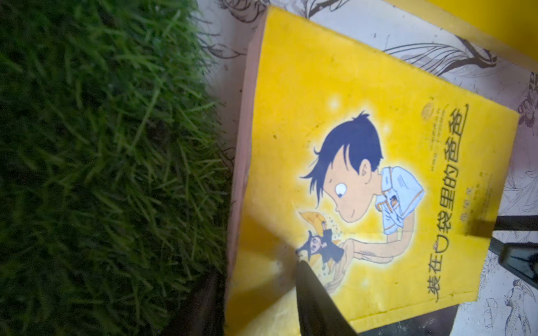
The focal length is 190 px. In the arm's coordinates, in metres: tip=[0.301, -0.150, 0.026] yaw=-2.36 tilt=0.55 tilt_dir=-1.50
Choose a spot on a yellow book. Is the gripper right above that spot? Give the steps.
Yellow book: at (372, 155)
Where the gripper would land: (256, 272)
Error right in the image ≈ 0.060 m
Error up in the image ≈ 0.055 m
Image right, in the arm's axes = (cos(yaw), sin(yaw)) = (cos(-2.36), sin(-2.36)) = (-0.710, -0.704)
Image up, in the arm's axes = (-sin(yaw), cos(yaw)) = (0.704, -0.710)
Move = error right × image right + error up × image up = 0.060 × (-0.710, -0.704) + 0.055 × (0.704, -0.710) = (-0.004, -0.081) m
Goal = tip + move = (0.301, -0.150) + (-0.004, -0.081) = (0.297, -0.231) m
Distance to move = √((-0.004)² + (-0.081)²) = 0.081 m
Lined up (within 0.02 m)? 0.081 ≥ 0.02, so no
